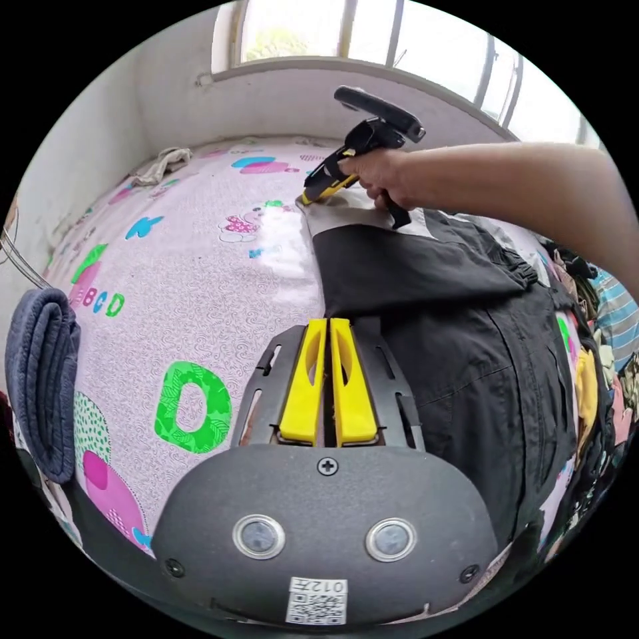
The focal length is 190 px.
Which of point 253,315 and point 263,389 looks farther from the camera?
point 253,315

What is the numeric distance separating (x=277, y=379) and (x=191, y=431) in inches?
5.34

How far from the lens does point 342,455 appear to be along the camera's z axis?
0.05 m

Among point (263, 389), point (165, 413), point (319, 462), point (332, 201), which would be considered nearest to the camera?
point (319, 462)

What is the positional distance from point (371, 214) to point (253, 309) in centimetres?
19.7

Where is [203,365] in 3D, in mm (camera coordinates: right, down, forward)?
(-118, 41, 162)

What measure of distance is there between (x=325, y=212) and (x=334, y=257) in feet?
0.30

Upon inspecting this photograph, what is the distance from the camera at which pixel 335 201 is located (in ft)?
0.78

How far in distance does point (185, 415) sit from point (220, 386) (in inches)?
1.91

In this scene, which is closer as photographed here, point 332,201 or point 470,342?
point 470,342

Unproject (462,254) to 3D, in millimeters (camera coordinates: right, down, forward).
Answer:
(230, -113, 243)

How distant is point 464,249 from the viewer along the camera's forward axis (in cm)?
25.4

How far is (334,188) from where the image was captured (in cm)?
20.6

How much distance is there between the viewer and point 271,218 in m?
0.28

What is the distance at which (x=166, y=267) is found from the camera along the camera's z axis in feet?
0.70

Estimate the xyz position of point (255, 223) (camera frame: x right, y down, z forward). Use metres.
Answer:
(-0.107, -0.161, 0.267)

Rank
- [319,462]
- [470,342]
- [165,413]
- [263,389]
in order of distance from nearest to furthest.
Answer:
[319,462] → [263,389] → [165,413] → [470,342]

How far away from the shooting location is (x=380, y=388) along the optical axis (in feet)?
0.25

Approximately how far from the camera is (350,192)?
0.26m

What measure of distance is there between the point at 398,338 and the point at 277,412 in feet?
0.48

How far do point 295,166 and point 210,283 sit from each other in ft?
1.49

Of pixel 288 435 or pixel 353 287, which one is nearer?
pixel 288 435

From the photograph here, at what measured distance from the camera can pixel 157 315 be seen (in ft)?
0.59
